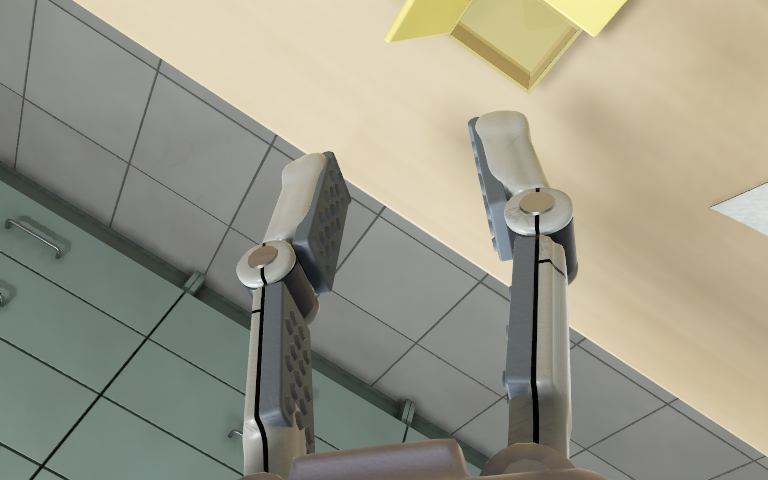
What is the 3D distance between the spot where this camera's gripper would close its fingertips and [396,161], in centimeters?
12.4

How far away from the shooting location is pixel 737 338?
258 millimetres

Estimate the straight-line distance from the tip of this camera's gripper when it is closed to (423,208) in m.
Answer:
0.133

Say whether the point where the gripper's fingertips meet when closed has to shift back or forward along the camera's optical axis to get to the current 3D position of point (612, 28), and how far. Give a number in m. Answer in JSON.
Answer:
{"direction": "forward", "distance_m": 0.068}

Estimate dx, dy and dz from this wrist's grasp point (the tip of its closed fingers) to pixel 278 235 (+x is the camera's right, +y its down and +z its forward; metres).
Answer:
(-0.027, 0.009, -0.013)

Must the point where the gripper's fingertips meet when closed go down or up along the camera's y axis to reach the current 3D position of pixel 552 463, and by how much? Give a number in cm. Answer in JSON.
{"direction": "down", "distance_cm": 3.5}

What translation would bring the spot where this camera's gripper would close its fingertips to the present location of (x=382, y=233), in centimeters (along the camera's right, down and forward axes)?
(-0.9, -0.6, 126.8)

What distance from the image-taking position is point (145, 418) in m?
1.293

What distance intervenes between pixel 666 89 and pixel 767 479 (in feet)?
5.870

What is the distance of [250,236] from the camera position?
1.517m

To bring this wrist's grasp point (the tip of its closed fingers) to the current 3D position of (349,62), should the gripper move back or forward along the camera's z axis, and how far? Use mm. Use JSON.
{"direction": "forward", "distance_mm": 100}

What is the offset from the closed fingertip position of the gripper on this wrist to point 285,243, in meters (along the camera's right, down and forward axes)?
(-0.025, 0.011, -0.016)

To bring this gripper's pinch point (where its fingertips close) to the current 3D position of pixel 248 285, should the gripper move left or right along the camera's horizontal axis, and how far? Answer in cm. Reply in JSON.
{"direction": "left", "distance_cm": 3.1}

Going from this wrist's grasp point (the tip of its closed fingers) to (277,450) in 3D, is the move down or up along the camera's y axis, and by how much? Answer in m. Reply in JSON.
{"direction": "down", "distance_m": 0.040}

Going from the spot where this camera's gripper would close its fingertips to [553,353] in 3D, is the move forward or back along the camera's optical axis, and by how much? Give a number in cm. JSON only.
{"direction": "back", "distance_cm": 5.1}

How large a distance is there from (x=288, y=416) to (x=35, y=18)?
1.538 m

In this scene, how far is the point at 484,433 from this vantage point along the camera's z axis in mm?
1745

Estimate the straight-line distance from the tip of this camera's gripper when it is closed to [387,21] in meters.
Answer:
0.114

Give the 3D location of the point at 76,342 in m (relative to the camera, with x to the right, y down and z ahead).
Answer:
(-0.720, 0.240, 1.323)

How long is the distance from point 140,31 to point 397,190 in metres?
0.132
